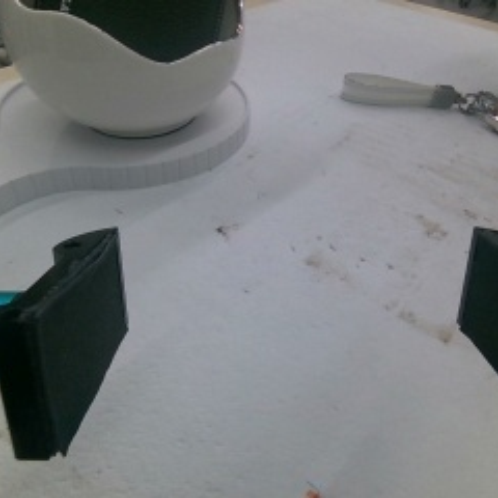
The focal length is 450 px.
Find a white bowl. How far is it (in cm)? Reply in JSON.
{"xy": [131, 96], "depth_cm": 23.7}
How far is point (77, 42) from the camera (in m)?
0.21
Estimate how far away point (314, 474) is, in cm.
15.2
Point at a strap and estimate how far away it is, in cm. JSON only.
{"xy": [370, 88], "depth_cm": 36.1}
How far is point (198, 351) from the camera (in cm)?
18.6
